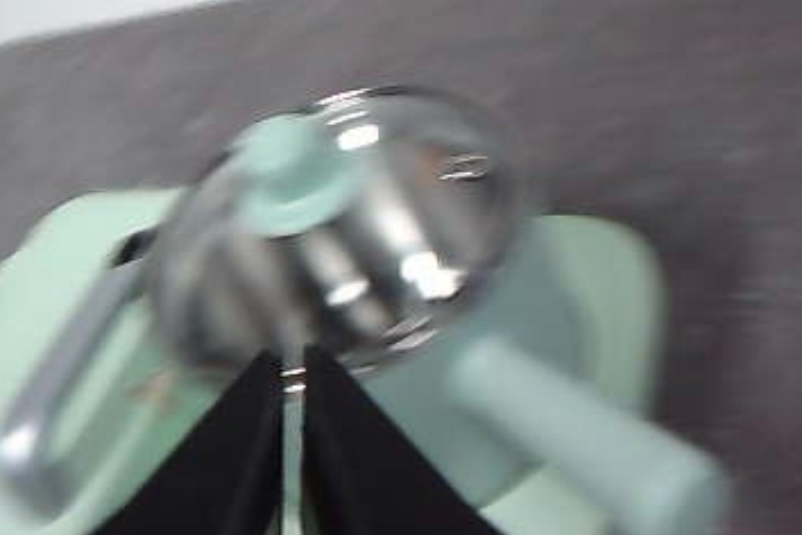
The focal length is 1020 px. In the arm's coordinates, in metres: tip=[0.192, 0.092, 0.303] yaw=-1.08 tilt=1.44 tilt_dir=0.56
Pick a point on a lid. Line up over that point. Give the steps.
Lid: at (350, 218)
Going straight down, the gripper lands: below the picture
Error right in the picture ≈ -0.037 m
Error up in the picture ≈ 0.219 m
Picture right, in the arm's axes = (cos(yaw), sin(yaw)) = (cos(-1.08), sin(-1.08)) = (0.471, -0.882)
Picture up, in the arm's axes = (-sin(yaw), cos(yaw)) = (0.882, 0.471)
Move = error right · picture right + error up · picture up = -0.037 · (0.471, -0.882) + 0.219 · (0.882, 0.471) = (0.176, 0.136) m
New position = tip + move = (0.192, 0.092) + (0.176, 0.136) = (0.368, 0.228) m
Length of the move = √(0.176² + 0.136²) = 0.222 m
Lined up to begin with (within 0.02 m)? 0.222 ≥ 0.02, so no
